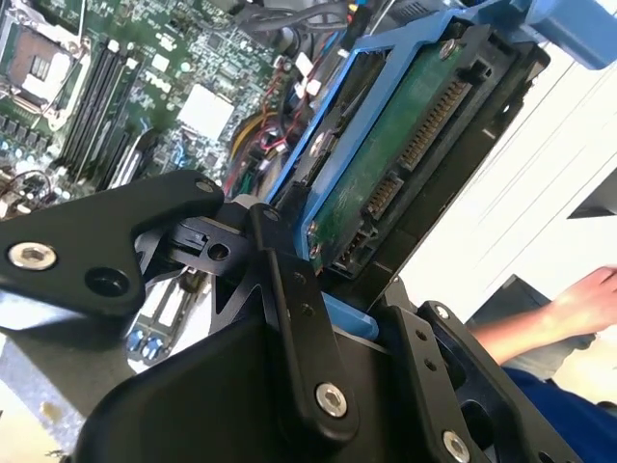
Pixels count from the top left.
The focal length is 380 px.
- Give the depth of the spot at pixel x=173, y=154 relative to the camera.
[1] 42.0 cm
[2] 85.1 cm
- [1] 42.0 cm
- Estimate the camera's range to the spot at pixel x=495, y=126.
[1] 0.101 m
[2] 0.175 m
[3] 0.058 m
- [1] 0.101 m
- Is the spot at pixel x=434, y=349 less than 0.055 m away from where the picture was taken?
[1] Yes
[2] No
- [2] No
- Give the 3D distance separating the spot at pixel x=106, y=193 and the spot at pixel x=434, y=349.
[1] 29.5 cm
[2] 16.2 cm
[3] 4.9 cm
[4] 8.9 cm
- [4] 8.9 cm
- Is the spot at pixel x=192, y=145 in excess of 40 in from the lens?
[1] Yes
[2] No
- [2] No
